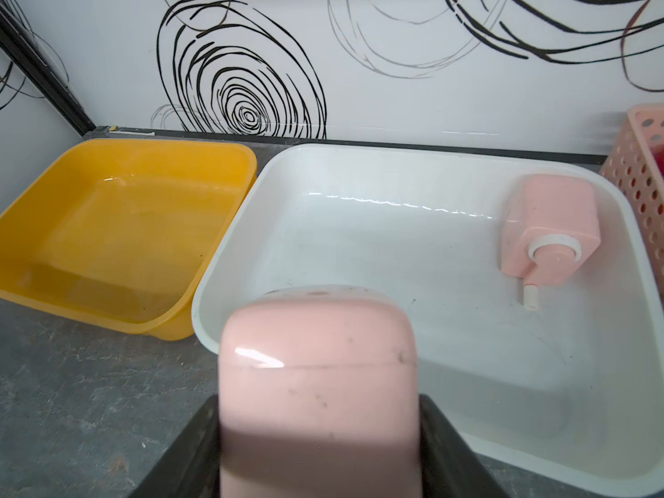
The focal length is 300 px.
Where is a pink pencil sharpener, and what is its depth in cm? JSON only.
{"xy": [317, 372], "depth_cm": 7.4}
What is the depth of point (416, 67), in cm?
40.0
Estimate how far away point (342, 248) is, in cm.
36.4
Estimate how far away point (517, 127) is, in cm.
40.8
